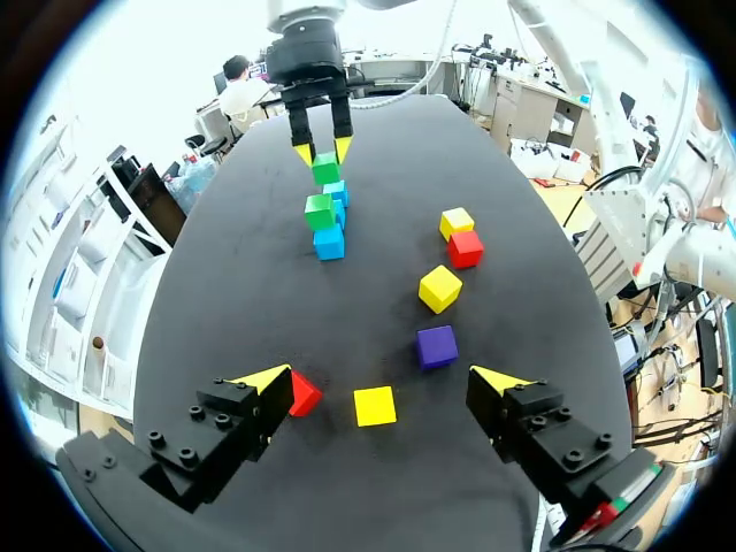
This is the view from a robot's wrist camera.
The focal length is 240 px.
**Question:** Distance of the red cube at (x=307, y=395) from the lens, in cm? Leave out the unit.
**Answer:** 17.9

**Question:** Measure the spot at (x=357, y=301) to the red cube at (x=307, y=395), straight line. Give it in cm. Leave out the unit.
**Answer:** 11.1

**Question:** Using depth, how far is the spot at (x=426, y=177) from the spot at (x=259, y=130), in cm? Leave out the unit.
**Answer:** 60.6

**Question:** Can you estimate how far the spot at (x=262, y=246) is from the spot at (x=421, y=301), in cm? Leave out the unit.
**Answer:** 22.8

